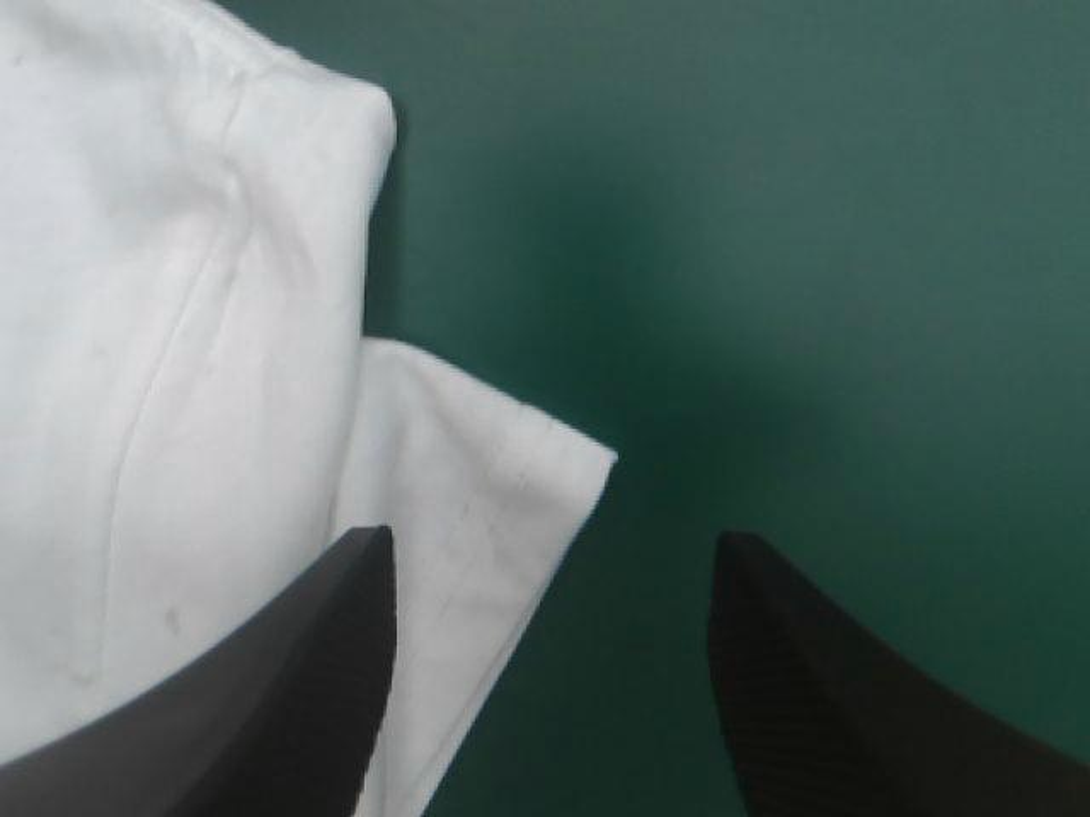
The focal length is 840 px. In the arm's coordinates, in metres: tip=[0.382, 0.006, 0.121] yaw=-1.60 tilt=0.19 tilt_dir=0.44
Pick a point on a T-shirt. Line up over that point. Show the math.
T-shirt: at (154, 341)
Where the gripper would land: (569, 492)
Error right in the image ≈ -0.084 m
Error up in the image ≈ 0.027 m
Image right, in the arm's axes = (cos(yaw), sin(yaw)) = (cos(-1.60), sin(-1.60)) = (-0.029, -1.000)
Image up, in the arm's axes = (-sin(yaw), cos(yaw)) = (1.000, -0.029)
Move = error right · image right + error up · image up = -0.084 · (-0.029, -1.000) + 0.027 · (1.000, -0.029) = (0.029, 0.083) m
Goal = tip + move = (0.382, 0.006) + (0.029, 0.083) = (0.411, 0.089) m
Length of the move = √(0.029² + 0.083²) = 0.088 m
Lined up to begin with (within 0.02 m)? 0.088 ≥ 0.02, so no
